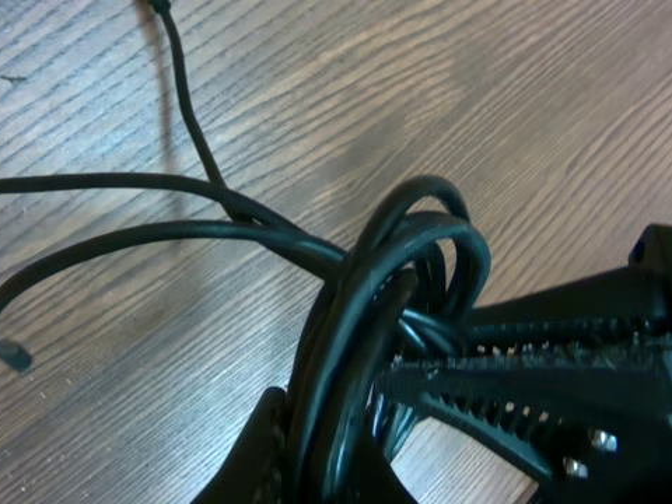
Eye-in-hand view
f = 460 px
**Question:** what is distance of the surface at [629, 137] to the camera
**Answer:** The surface at [629, 137] sits about 38.9 cm away.

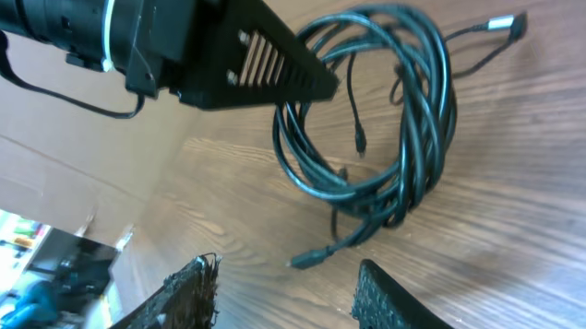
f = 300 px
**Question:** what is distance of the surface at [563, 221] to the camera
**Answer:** The surface at [563, 221] sits about 21.6 cm away.

